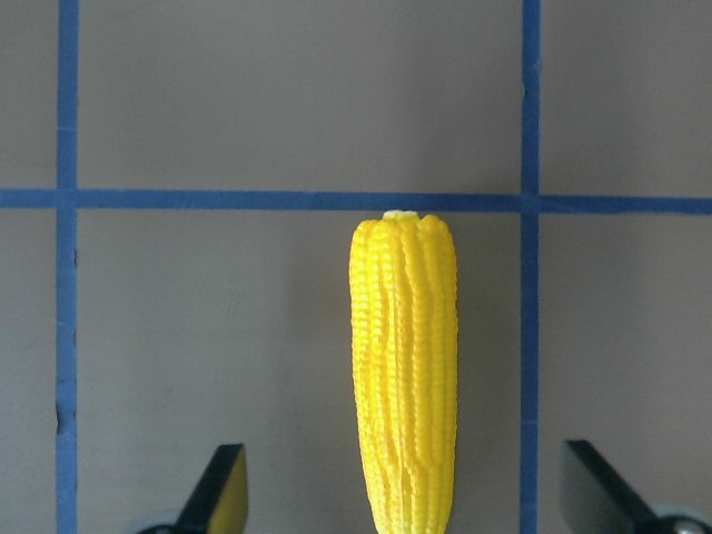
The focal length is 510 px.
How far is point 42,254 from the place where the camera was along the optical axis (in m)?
0.258

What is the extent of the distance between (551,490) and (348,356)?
134 millimetres

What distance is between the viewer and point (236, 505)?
0.440 ft

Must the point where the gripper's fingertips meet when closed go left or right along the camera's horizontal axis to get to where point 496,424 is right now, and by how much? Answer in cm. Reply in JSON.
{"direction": "right", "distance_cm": 6.2}

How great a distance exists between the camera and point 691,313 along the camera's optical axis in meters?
0.285

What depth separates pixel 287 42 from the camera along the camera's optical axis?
26.3 cm

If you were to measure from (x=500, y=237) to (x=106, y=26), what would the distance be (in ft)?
0.748

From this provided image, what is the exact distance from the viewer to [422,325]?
0.228 meters

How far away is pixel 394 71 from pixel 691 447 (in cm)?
26.4

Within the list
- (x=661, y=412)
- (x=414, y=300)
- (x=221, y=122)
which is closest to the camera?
(x=414, y=300)

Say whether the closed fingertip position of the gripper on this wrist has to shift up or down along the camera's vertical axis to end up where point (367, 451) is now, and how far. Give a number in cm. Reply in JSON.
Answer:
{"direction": "down", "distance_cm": 2.7}

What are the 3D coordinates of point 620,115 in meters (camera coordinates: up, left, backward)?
(0.082, -0.140, -0.278)

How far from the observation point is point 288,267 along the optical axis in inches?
10.53

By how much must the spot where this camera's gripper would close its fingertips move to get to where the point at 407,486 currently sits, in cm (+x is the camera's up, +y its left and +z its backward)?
(-4.1, -0.9, -7.2)

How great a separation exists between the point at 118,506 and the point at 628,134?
33.3 centimetres

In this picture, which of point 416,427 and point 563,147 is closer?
point 416,427

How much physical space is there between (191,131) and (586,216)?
8.38 inches

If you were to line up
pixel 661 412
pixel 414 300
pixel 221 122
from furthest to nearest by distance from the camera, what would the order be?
1. pixel 661 412
2. pixel 221 122
3. pixel 414 300

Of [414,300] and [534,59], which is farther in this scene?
[534,59]

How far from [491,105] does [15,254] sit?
0.838ft

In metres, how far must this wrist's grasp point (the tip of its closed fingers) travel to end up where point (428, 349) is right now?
0.076

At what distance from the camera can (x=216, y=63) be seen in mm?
261

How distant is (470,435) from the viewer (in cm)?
27.7

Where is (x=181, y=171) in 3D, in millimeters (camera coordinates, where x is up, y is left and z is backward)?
(48, 91, -262)

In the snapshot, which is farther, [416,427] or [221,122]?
[221,122]

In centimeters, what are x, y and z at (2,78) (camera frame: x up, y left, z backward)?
(9.3, 17.7, -25.3)

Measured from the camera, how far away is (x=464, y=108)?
0.891ft
